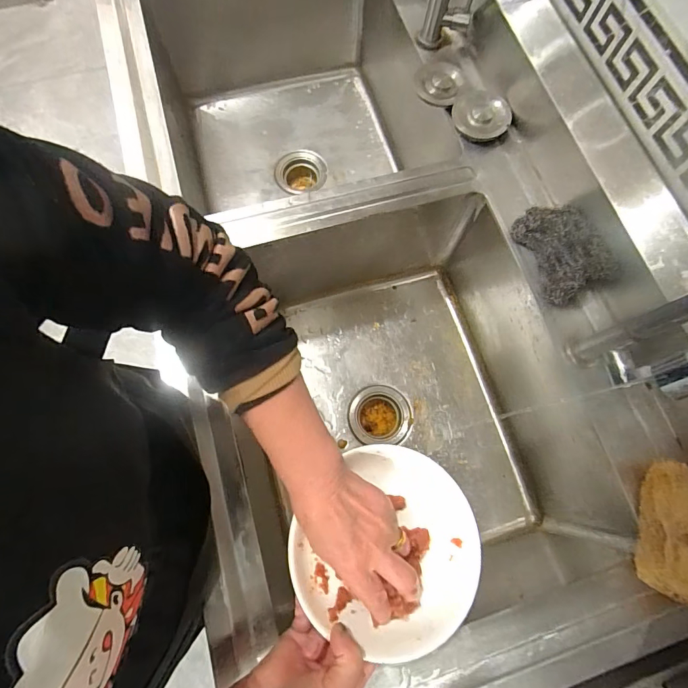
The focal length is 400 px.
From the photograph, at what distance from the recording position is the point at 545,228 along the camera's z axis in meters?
0.52

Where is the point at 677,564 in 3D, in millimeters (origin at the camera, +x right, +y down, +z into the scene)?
(311, 206, 371)

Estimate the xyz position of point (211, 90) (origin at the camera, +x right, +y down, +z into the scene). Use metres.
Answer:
(-0.294, -0.563, 0.884)

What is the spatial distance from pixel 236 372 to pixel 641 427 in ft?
1.55

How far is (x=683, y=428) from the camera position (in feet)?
1.53

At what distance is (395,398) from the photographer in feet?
2.37

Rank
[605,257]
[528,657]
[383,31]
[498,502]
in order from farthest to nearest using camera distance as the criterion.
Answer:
[383,31] > [498,502] > [605,257] > [528,657]

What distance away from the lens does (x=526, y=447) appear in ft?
2.21

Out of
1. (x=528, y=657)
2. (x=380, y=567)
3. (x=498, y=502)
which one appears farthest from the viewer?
(x=498, y=502)

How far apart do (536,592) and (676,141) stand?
51.5cm

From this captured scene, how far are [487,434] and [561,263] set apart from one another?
1.106 feet

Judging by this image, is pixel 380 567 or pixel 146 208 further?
pixel 380 567

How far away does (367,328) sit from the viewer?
0.76m

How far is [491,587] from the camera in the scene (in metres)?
0.48

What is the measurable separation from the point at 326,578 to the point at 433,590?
0.10m

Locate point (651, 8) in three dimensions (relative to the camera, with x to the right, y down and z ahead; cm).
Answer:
(32.1, -35.1, 41.5)

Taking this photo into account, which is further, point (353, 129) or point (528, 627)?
point (353, 129)

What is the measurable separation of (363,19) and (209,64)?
344mm

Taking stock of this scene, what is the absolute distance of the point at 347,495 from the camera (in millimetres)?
342

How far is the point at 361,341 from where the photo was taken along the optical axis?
2.468 feet

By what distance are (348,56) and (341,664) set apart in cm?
111.7

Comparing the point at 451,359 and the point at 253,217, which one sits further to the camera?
the point at 451,359

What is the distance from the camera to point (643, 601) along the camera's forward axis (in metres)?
0.43
